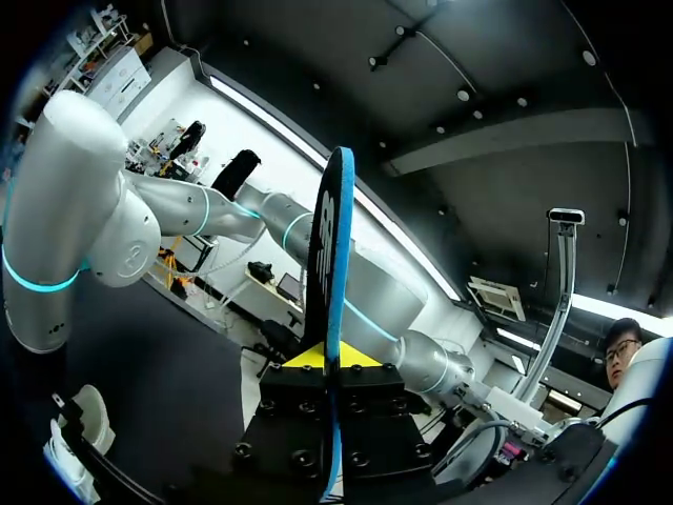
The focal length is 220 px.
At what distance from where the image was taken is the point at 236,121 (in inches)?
105.07

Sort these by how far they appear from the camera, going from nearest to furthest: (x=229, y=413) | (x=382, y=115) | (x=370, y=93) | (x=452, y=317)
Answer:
(x=229, y=413) < (x=370, y=93) < (x=382, y=115) < (x=452, y=317)

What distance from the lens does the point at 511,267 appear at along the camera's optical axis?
293.0cm

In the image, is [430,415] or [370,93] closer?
[370,93]

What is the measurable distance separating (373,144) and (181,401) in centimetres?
350.1

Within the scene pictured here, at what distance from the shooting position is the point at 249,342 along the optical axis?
2640 millimetres

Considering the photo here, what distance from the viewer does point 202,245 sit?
8.797ft

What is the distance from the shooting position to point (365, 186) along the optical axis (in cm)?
313.7

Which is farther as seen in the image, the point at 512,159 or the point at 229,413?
the point at 512,159

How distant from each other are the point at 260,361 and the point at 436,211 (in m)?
3.51

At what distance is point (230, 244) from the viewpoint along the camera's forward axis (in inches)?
111.28

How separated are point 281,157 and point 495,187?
9.830 feet

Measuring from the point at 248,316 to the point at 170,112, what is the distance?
355.5 centimetres

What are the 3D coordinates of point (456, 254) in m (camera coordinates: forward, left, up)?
(3.766, -2.319, 0.076)

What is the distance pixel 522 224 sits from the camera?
217.8cm

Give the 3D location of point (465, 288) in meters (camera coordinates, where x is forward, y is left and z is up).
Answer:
(3.976, -2.685, -0.630)

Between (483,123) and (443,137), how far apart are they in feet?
1.74

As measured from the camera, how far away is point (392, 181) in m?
3.20

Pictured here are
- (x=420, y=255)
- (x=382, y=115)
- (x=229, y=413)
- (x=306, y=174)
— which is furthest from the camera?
(x=420, y=255)

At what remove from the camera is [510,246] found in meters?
2.66

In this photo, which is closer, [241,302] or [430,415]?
[241,302]

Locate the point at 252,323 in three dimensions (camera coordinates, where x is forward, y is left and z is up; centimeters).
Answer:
(316.4, 125.8, -100.8)

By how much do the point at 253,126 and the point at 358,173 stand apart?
1756 millimetres
